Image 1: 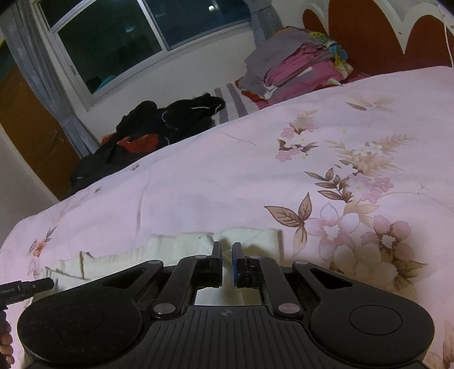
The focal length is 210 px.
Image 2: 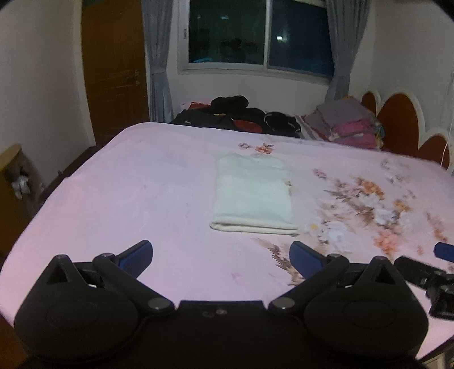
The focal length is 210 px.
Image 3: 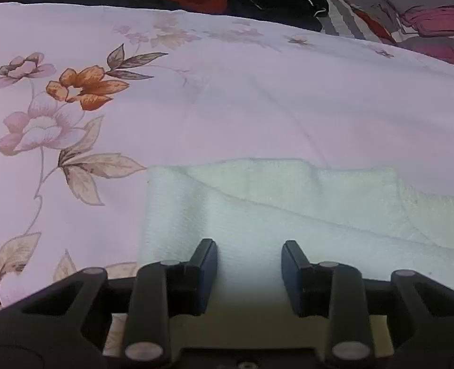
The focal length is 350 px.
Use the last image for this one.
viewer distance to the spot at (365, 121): 243 mm.
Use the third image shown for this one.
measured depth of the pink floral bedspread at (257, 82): 257 mm.
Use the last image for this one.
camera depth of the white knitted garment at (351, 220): 182 mm.
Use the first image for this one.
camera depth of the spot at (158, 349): 38 mm.
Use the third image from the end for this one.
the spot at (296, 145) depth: 259 mm.
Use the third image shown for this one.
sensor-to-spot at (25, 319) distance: 65 mm.
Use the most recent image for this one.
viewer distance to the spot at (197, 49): 280 mm.
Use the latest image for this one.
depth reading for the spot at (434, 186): 209 mm.
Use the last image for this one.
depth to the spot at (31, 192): 170 mm.
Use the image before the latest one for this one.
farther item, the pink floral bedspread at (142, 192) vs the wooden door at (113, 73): The wooden door.
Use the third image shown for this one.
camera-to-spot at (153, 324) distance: 72 mm.
